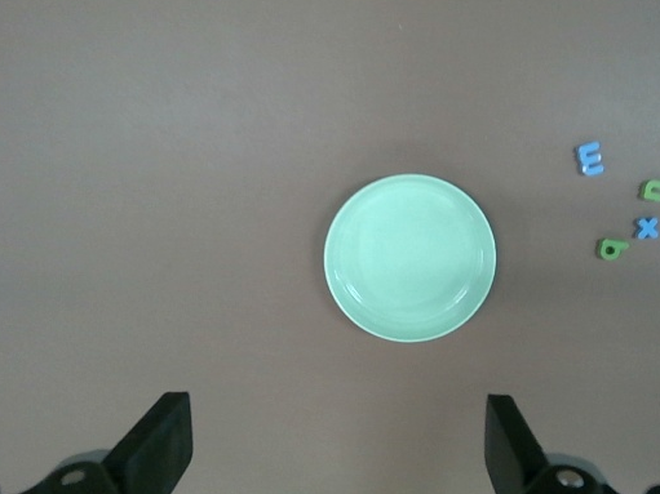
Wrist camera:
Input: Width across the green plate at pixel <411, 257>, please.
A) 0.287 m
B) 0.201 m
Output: B
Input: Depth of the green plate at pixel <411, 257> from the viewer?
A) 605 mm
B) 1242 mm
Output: A
